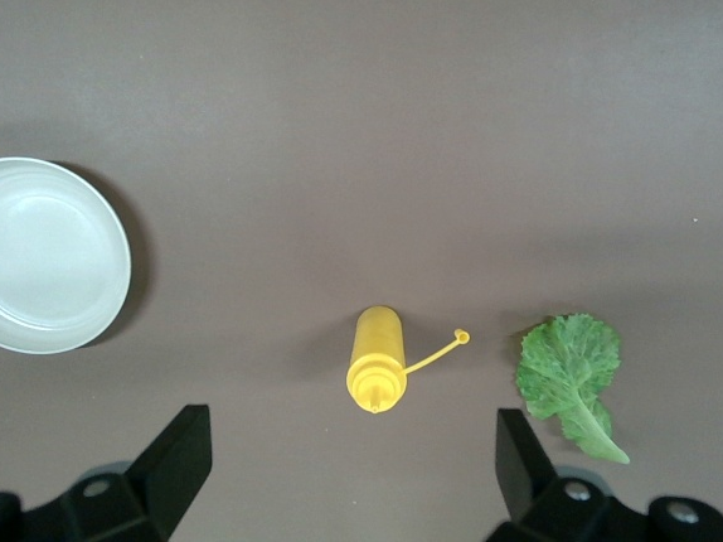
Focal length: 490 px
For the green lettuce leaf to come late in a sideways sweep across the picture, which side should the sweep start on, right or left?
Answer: left
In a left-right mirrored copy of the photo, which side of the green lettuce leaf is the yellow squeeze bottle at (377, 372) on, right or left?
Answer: right
